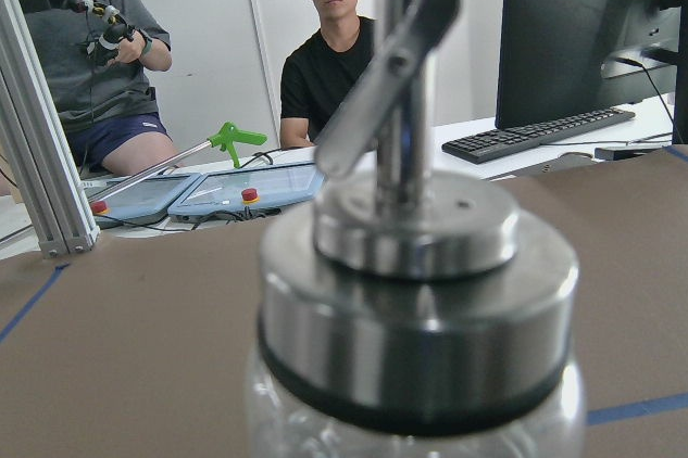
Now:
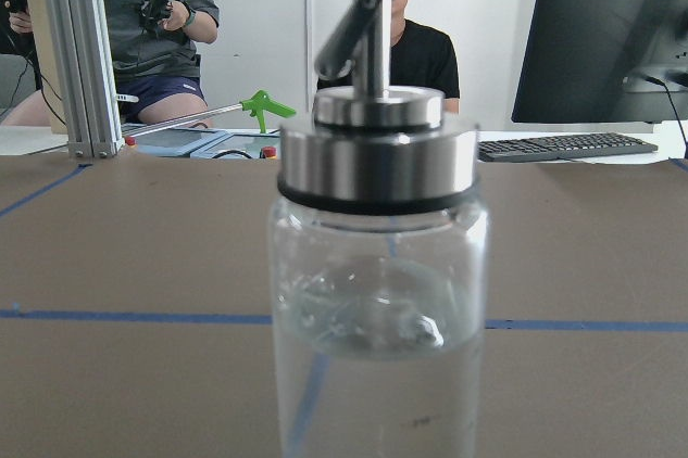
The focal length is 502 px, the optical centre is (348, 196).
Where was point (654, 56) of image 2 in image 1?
[628, 38]
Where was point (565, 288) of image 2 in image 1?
[611, 353]
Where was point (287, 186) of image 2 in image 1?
moved
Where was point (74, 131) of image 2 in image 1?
[42, 227]
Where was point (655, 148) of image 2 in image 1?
[633, 115]
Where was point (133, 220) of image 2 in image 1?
[131, 339]
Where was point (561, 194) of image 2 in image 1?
[569, 215]
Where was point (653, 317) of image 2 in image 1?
out of view
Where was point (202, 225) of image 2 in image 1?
[207, 331]
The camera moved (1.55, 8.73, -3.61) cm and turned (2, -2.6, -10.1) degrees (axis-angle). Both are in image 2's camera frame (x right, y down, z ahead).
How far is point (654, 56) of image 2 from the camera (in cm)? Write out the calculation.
Match in image 1: (628, 38)
Lens distortion: small
With the camera's turn undone = (628, 38) rotated by (-2, 2.6, 10.1) degrees = (679, 107)
Parallax in y = 107 - 56 = 51 px
Pixels from centre = 107 - 196 = -89 px
Depth = (focal length * move down - pixels from centre * move ahead) / parallax = (502 * 8.73 - (-89) * (-3.61)) / 51 = (4382.46 - 321.29) / 51 = 4061.17 / 51 = 79.6 cm
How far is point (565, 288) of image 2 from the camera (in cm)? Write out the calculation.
Match in image 1: (611, 353)
Lens distortion: small
With the camera's turn undone = (611, 353) rotated by (-2, 2.6, 10.1) degrees = (610, 424)
Parallax in y = 424 - 288 = 136 px
Pixels from centre = 424 - 196 = 228 px
Depth = (focal length * move down - pixels from centre * move ahead) / parallax = (502 * 8.73 - 228 * (-3.61)) / 136 = (4382.46 - (-823.08)) / 136 = 5205.54 / 136 = 38.3 cm
